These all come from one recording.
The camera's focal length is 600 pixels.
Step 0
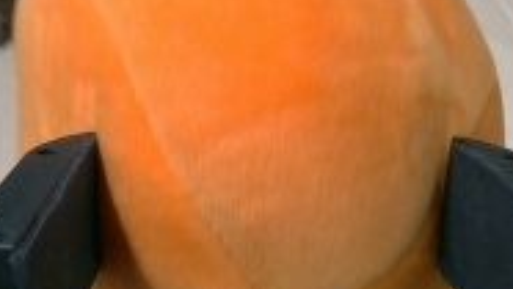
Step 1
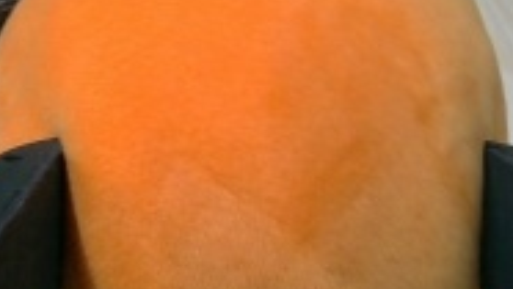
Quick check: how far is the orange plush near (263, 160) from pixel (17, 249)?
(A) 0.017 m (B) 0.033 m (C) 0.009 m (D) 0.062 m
(B)
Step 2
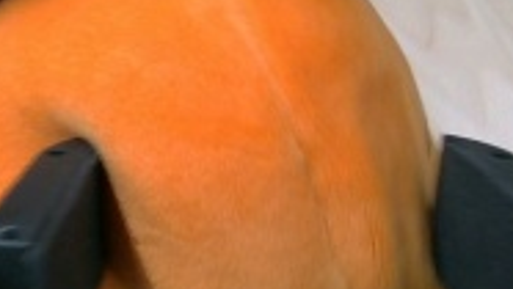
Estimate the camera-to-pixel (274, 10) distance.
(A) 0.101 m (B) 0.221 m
(A)
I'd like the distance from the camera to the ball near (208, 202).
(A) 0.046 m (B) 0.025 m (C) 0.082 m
(C)
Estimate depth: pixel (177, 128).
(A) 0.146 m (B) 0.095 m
(B)
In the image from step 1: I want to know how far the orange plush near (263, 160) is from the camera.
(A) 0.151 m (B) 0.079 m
(B)
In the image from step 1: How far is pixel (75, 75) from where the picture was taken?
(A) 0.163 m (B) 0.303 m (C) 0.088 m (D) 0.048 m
(C)
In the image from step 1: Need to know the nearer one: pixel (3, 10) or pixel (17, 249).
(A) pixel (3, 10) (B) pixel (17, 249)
(B)
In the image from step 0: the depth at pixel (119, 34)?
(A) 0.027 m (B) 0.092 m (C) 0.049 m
(B)
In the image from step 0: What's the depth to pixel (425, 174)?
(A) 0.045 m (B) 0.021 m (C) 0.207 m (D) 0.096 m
(D)
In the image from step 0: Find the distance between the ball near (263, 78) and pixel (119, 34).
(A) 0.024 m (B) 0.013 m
(A)
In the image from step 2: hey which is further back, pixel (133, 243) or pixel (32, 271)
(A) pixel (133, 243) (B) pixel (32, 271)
(A)
